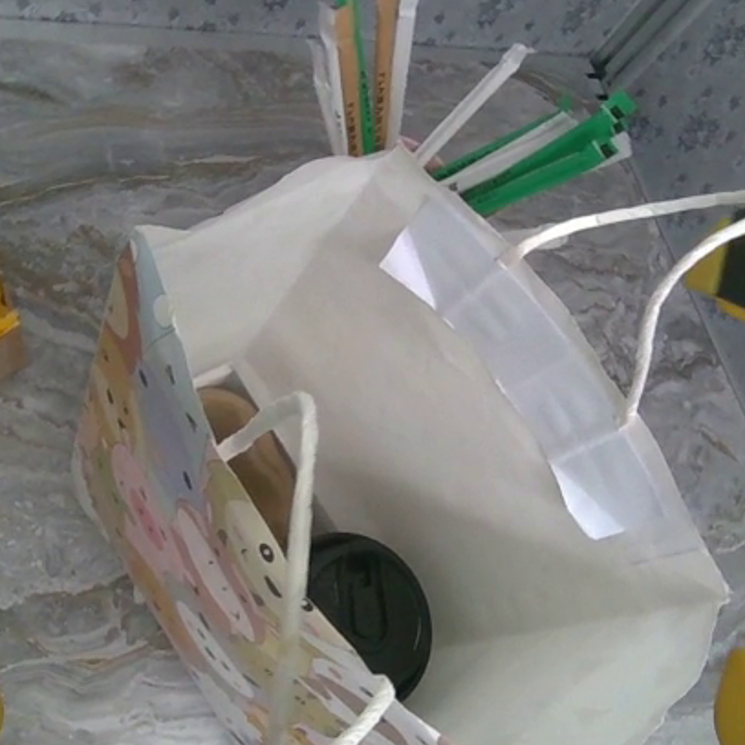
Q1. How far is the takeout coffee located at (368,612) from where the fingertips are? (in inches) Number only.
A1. 10.0

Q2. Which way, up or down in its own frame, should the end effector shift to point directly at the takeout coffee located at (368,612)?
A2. down

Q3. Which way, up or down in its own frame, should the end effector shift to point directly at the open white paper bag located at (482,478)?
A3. down

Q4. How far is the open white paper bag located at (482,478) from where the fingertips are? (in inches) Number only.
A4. 9.7

